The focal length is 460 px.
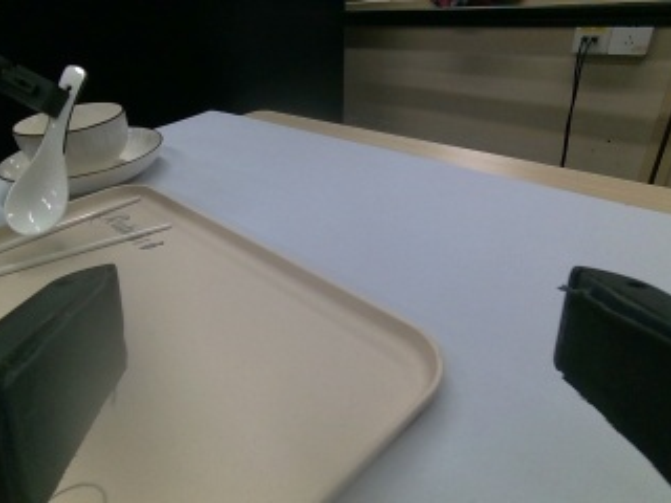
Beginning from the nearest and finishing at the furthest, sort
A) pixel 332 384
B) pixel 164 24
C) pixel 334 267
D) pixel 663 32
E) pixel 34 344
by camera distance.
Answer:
pixel 34 344
pixel 332 384
pixel 334 267
pixel 164 24
pixel 663 32

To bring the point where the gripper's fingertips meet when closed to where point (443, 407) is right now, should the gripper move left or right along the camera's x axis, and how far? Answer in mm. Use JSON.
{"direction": "right", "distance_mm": 51}

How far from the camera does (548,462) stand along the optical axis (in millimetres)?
195

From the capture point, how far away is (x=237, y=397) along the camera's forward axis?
0.741 ft

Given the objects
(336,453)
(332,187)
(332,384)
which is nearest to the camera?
(336,453)

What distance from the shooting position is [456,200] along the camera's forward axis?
40.2cm

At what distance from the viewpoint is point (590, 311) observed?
81 mm

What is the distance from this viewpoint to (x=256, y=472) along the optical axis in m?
0.19

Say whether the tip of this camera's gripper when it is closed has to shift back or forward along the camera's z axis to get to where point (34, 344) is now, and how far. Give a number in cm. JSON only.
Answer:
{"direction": "back", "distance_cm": 5.2}

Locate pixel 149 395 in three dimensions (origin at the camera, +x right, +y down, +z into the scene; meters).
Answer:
(-0.096, 0.074, 0.228)

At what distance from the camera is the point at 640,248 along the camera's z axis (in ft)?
1.07

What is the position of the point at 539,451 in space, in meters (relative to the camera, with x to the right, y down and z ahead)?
(0.086, 0.085, 0.200)

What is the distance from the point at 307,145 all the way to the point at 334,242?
0.23 m

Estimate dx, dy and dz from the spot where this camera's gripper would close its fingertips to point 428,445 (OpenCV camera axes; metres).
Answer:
(0.041, 0.079, 0.091)

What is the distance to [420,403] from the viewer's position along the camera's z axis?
0.21 meters

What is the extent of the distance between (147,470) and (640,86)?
1516 millimetres

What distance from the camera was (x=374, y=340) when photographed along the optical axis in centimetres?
25.5

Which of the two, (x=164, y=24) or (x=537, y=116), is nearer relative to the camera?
(x=164, y=24)

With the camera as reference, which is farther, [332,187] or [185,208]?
[332,187]

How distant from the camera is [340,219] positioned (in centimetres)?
38.4

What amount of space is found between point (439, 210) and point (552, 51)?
4.027ft

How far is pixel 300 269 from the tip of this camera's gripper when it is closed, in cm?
19.2

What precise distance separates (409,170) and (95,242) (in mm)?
301

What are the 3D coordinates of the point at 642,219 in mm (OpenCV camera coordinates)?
(229, -24, 361)

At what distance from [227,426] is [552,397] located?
154 mm

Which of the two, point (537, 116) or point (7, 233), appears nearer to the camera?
point (7, 233)

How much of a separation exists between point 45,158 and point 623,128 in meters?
1.48
